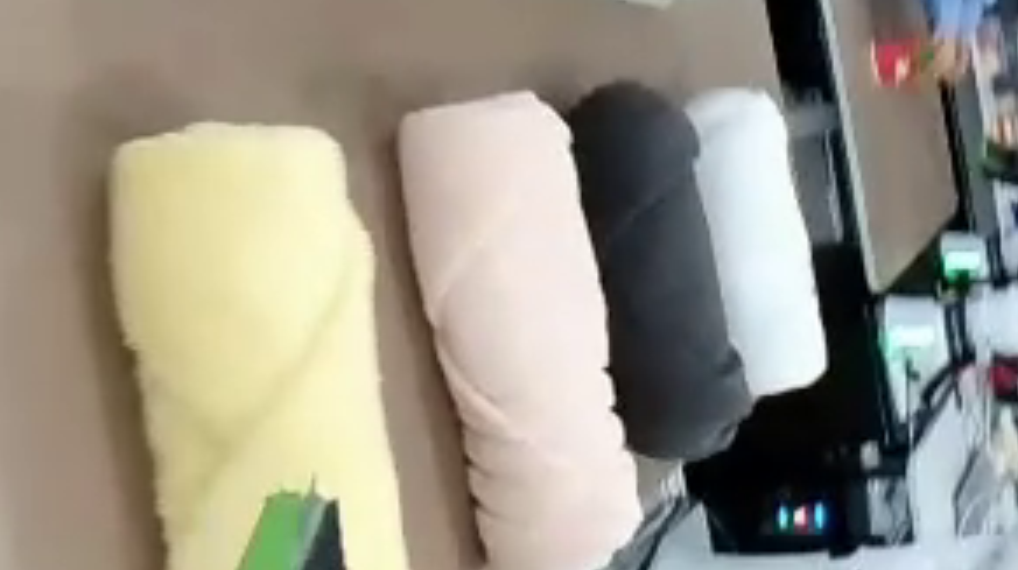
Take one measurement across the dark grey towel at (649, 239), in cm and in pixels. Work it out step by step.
Physical size ~ 21.1 cm
Opposite edges: (617, 86), (695, 459)
Size in pixels = sqrt((695 - 617)**2 + (459 - 86)**2) = 381 px
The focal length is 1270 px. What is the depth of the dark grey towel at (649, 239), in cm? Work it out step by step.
Distance = focal length * physical size / size in pixels = 1270 * 21.1 / 381 = 70.3 cm
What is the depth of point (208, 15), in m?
0.443
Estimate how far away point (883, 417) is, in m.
2.063
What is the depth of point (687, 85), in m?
0.943
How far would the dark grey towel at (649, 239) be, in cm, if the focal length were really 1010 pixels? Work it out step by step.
Distance = focal length * physical size / size in pixels = 1010 * 21.1 / 381 = 55.9 cm
